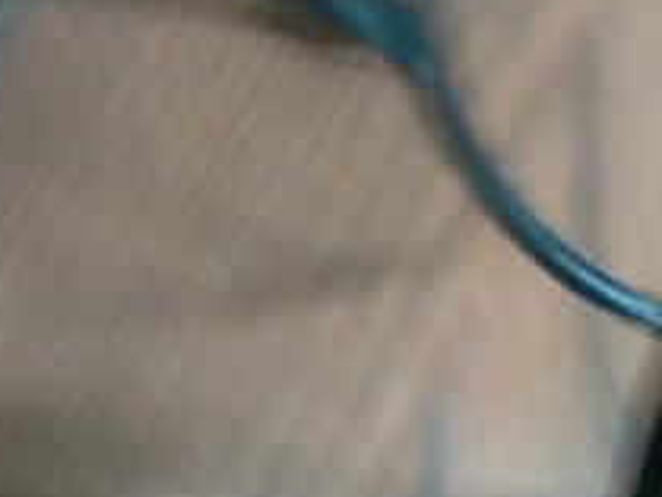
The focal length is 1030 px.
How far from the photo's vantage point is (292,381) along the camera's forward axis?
211 mm

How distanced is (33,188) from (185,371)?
0.046 metres

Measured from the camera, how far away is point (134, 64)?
230 millimetres

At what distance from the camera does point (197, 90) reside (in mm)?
231

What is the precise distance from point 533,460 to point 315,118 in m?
0.090

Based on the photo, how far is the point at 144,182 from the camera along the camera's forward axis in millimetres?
220

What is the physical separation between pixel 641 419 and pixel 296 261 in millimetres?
86

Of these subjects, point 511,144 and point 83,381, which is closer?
point 83,381

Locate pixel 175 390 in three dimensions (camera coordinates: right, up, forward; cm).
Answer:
(-2.9, -2.8, 20.5)

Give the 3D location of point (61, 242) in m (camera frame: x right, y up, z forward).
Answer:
(-0.050, 0.001, 0.211)

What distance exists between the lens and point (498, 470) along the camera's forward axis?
8.47 inches

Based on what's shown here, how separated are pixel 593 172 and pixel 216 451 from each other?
11.6 centimetres

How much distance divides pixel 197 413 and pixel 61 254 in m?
0.040

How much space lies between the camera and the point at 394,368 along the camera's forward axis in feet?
0.715

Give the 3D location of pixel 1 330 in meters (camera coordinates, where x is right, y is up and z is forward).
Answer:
(-0.059, -0.016, 0.201)

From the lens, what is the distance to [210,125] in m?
0.229

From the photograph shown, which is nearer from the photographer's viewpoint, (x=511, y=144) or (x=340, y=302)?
(x=340, y=302)

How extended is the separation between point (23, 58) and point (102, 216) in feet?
0.120

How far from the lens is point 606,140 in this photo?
25.6cm

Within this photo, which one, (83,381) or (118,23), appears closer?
(83,381)

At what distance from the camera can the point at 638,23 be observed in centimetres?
27.5
